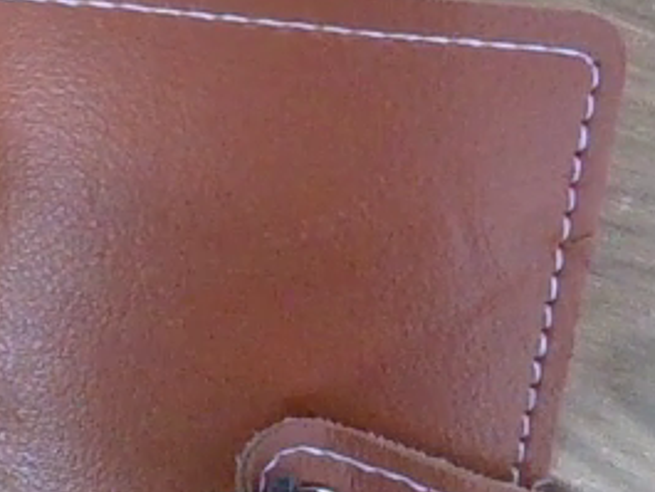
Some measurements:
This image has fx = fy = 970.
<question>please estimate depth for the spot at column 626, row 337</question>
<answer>About 11 cm</answer>
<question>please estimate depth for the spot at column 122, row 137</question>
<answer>About 10 cm</answer>
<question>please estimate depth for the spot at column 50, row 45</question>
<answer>About 9 cm</answer>
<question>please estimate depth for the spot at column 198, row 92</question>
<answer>About 9 cm</answer>
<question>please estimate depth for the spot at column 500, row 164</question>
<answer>About 10 cm</answer>
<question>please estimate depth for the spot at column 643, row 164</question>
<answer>About 11 cm</answer>
